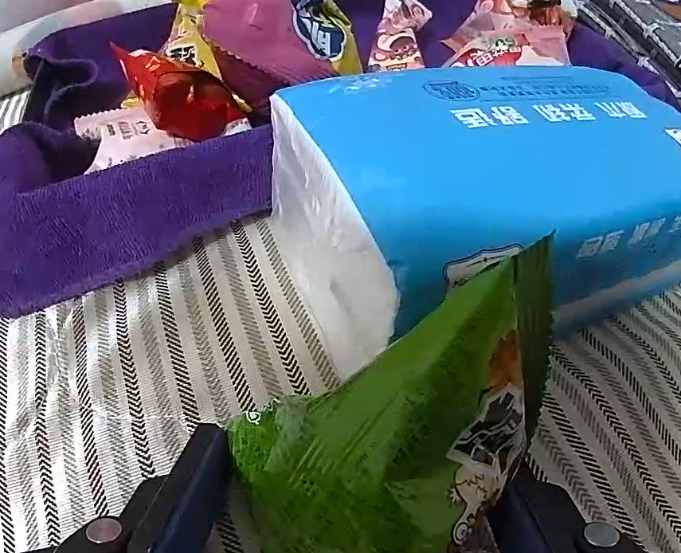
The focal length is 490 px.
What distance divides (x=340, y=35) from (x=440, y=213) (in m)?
0.133

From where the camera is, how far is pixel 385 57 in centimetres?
25.0

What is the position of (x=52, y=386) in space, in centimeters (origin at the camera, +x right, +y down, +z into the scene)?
(-9.0, 3.3, 13.0)

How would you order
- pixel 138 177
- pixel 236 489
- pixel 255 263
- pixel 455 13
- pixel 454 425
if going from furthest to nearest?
1. pixel 455 13
2. pixel 255 263
3. pixel 138 177
4. pixel 236 489
5. pixel 454 425

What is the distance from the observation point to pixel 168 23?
0.279m

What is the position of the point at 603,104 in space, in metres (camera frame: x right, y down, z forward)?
(0.086, -0.058, 0.138)

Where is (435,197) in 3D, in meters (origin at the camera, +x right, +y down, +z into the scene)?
(0.020, -0.017, 0.100)

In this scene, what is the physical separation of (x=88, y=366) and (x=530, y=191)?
13.3cm

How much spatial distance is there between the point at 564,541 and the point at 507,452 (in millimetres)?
20

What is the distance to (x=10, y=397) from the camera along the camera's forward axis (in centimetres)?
12.7

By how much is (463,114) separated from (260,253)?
0.277 ft

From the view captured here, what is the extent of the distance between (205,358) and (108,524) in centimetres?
7.1

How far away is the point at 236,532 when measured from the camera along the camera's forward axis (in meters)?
0.104

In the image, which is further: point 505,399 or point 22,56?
point 22,56

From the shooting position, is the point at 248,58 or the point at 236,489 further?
the point at 248,58

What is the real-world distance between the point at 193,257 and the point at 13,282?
2.62 inches

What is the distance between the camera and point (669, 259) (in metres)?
0.137

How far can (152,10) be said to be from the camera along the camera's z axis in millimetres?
274

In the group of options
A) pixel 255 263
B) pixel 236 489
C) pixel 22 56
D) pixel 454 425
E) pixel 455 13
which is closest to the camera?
pixel 454 425

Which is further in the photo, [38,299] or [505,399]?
[38,299]

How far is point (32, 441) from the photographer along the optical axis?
11.6cm

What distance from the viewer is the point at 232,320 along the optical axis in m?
0.150

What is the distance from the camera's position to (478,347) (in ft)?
0.249
